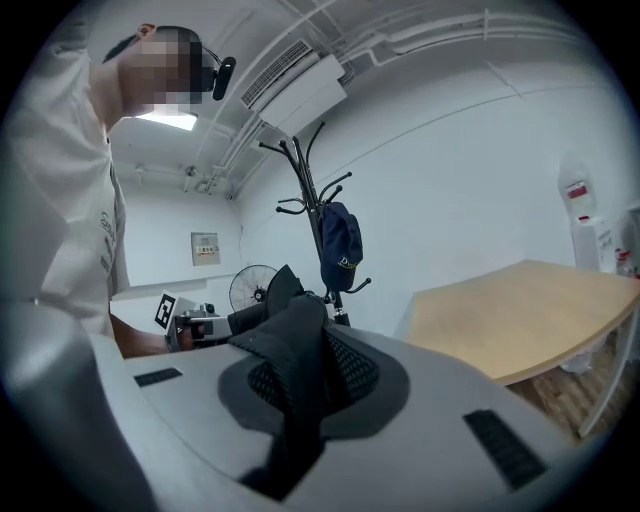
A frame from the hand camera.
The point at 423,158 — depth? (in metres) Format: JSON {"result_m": 1.05}
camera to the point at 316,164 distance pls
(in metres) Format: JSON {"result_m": 1.70}
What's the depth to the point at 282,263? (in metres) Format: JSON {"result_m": 2.06}
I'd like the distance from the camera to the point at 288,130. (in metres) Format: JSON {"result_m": 1.55}
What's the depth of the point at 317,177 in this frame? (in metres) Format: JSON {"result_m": 1.70}
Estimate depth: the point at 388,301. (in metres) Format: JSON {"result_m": 1.25}
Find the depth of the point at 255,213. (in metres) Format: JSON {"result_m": 2.44}
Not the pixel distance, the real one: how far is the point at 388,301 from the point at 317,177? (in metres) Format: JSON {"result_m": 1.55}
